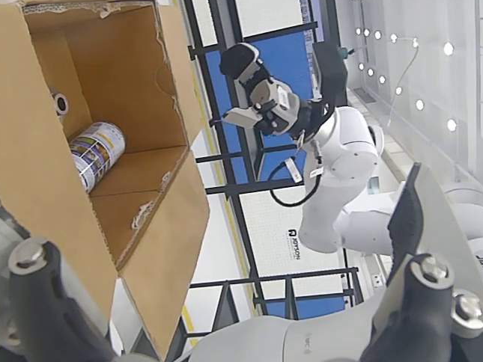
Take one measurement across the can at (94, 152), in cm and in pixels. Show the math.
Physical size: about 6.1 cm
Edge pixels: (77, 136), (111, 168)
Apparent size = sqrt((111 - 77)^2 + (168 - 136)^2) = 47 px
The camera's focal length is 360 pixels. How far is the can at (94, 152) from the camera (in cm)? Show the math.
Depth = focal length * physical size / apparent size = 360 * 6.1 / 47 = 46.7 cm
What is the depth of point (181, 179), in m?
0.51
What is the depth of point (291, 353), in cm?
53.9
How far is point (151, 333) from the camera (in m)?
0.34
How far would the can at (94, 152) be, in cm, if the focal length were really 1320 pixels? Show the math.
Depth = focal length * physical size / apparent size = 1320 * 6.1 / 47 = 171.3 cm
